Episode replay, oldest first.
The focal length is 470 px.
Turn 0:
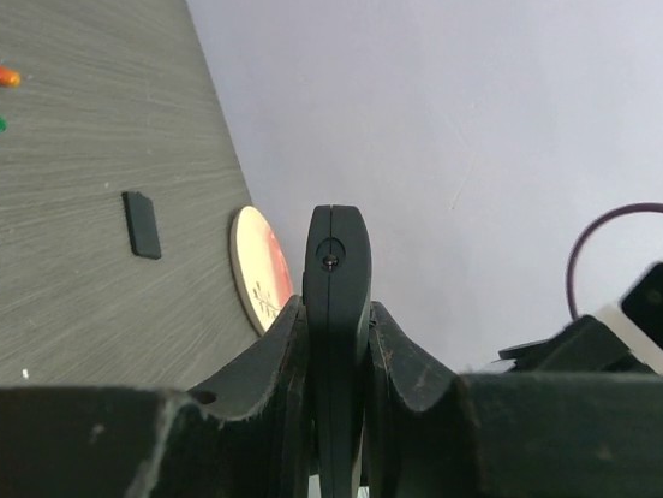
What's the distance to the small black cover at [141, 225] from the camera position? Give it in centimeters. 41.3
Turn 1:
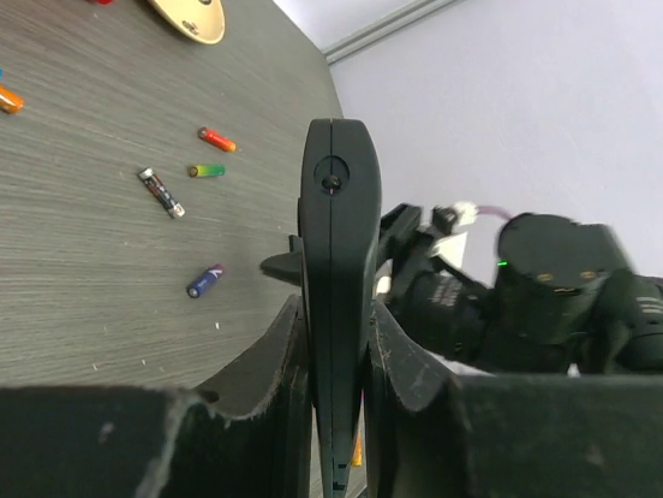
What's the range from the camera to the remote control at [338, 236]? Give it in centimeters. 7.7
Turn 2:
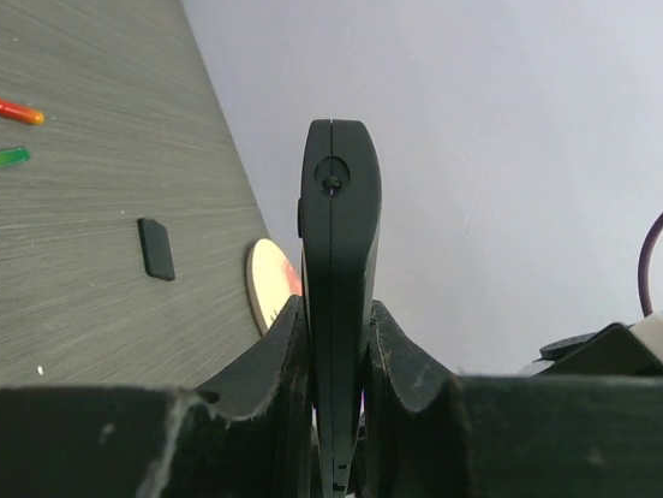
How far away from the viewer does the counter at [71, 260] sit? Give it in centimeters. 34.4
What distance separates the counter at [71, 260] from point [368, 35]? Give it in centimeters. 61.1
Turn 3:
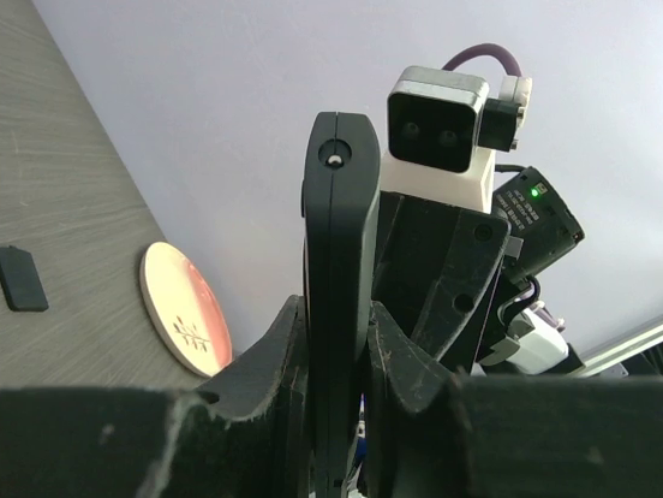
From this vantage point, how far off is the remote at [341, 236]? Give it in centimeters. 8.6
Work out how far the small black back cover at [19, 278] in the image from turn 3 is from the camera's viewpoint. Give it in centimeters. 40.0
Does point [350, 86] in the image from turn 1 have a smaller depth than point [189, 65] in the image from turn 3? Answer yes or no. No.
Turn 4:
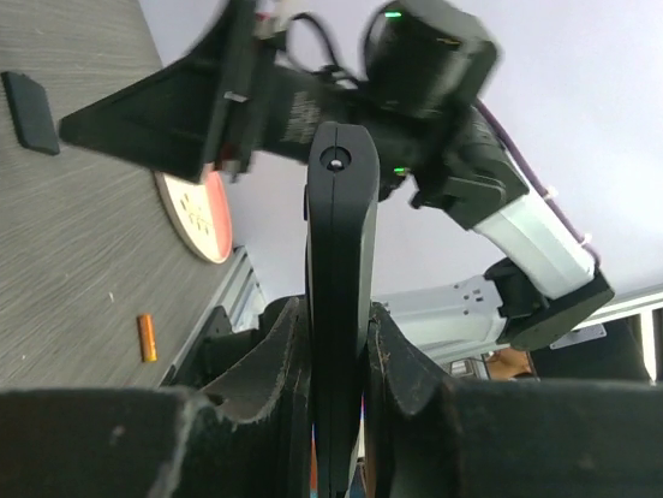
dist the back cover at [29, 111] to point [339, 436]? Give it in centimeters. 36.7
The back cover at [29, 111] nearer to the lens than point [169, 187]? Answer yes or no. Yes.
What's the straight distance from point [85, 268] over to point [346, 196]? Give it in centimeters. 35.6
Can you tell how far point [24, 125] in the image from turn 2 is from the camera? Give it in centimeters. 34.8
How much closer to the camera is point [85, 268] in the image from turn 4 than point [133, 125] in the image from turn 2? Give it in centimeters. 11.7
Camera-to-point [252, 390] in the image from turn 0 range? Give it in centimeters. 7.6
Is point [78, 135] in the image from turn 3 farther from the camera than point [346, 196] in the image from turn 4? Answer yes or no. Yes.
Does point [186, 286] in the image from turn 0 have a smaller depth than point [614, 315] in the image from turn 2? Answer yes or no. Yes.
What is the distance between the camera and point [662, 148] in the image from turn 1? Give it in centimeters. 72.5
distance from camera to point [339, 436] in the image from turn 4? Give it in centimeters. 11.1
